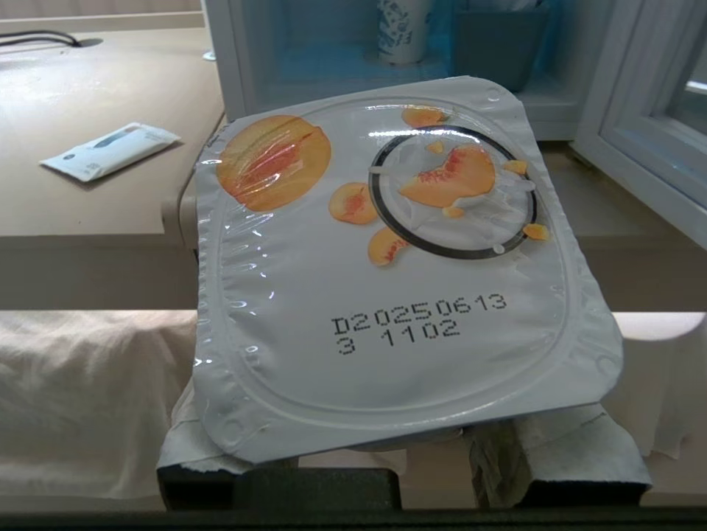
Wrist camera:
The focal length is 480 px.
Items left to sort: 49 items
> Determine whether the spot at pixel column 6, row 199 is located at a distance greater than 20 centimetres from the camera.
yes
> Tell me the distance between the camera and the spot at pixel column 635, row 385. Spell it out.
sixty-eight centimetres
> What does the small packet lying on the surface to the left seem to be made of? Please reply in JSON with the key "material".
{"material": "plastic film"}
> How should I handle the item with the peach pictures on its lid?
Gently, without squeezing or piercing the lid.
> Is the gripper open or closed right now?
The gripper is partly open, with its jaws apart around the item it holds.
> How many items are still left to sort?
There are 49 items left to sort.
